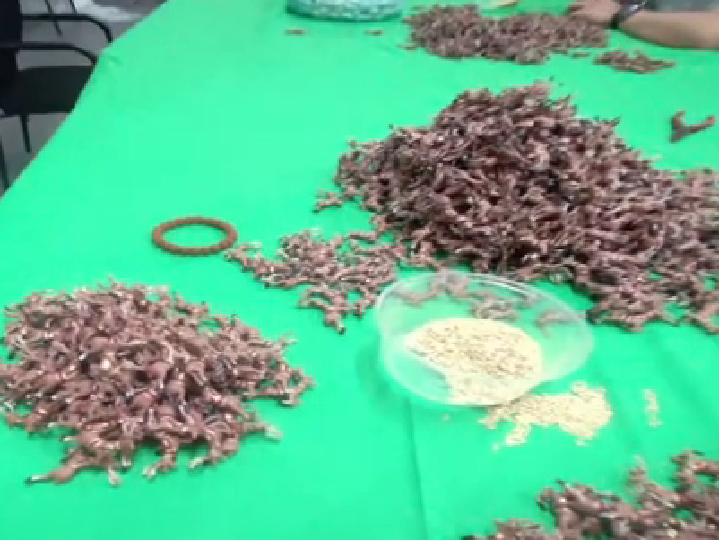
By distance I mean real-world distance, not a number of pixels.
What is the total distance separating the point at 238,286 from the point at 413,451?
0.792 ft

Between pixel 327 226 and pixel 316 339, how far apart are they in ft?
0.705

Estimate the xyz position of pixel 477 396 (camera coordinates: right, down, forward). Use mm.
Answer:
(82, 119, 405)

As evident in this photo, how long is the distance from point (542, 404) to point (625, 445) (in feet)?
0.195

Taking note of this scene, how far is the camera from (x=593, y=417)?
0.410m

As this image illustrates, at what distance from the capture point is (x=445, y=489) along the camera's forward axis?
32.9 cm

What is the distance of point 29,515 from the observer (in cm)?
25.7

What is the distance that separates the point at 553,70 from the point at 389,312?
0.963 m

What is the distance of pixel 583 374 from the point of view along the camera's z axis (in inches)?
17.83

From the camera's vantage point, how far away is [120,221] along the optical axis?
583 mm

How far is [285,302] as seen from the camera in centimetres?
48.2

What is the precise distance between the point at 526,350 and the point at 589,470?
115 mm

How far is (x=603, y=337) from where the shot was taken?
0.504 meters

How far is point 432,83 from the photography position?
113.3 cm

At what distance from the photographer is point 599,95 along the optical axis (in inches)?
45.09

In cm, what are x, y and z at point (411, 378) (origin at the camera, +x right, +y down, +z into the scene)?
(3.8, 10.6, 41.7)

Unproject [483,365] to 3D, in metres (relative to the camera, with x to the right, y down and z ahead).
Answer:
(0.088, 0.093, 0.423)
